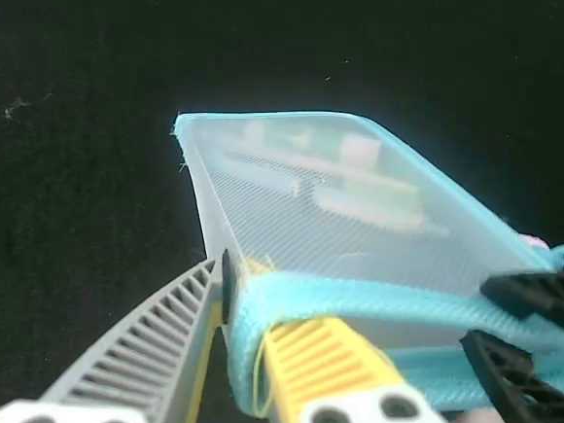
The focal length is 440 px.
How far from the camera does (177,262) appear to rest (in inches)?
11.41

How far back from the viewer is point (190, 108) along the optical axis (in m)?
0.336

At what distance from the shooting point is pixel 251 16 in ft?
1.214

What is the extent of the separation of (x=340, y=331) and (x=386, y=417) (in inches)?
0.98

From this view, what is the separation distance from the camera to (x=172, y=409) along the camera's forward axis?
0.082 meters

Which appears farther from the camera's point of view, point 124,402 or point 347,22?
point 347,22

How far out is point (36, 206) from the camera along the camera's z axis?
1.017 feet

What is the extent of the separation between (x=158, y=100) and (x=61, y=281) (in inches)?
5.89

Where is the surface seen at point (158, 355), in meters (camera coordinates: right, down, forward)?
(-0.026, 0.030, 0.093)

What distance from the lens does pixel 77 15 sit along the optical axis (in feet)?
1.242

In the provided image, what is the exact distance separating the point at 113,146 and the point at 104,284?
0.342ft

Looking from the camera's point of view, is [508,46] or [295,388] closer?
[295,388]

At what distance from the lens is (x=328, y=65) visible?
1.140 ft

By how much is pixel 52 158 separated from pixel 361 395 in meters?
0.315

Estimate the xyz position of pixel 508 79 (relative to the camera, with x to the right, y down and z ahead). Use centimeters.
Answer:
(17.0, -10.0, 33.6)

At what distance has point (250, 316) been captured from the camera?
0.351 feet

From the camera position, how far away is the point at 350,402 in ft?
0.247

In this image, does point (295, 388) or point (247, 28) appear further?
point (247, 28)

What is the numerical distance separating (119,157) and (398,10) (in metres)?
0.254

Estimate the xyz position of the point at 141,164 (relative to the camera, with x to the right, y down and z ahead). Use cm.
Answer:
(-10.2, -3.4, 31.9)

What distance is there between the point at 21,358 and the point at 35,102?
0.193 meters
